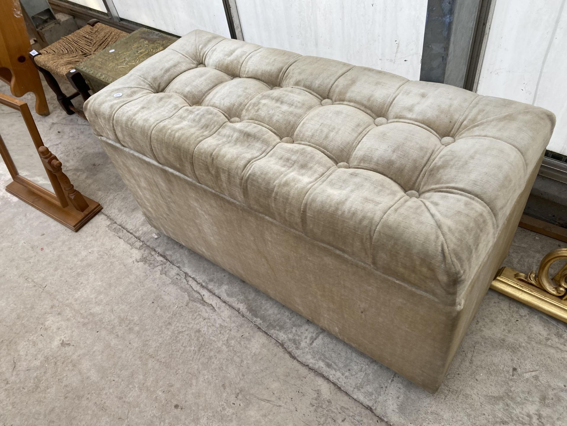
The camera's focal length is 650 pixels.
Of the wooden stool leg at <54, 85> and the velvet upholstered storage box at <329, 184>, which is a longer way from the camera?
the wooden stool leg

